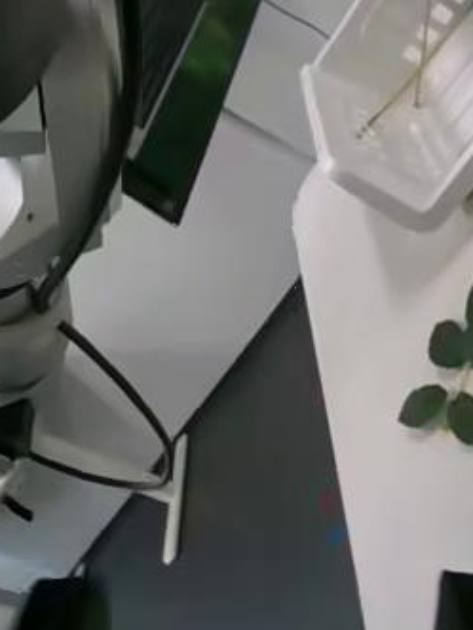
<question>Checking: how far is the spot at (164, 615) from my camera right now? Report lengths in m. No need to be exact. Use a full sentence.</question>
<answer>The spot at (164, 615) appears at a camera distance of 2.84 m.</answer>
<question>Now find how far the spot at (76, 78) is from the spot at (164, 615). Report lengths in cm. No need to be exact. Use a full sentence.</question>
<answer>As the crow flies, the spot at (164, 615) to the spot at (76, 78) is 287 cm.</answer>
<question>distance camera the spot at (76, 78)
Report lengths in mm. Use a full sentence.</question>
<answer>The camera is separated from the spot at (76, 78) by 225 mm.</answer>
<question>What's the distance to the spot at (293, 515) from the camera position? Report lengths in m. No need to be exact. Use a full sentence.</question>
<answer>In this image, the depth of the spot at (293, 515) is roughly 2.30 m.</answer>
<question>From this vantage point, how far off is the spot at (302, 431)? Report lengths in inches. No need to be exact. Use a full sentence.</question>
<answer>The spot at (302, 431) is at a depth of 96 in.</answer>
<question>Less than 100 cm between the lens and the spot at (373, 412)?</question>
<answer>yes</answer>
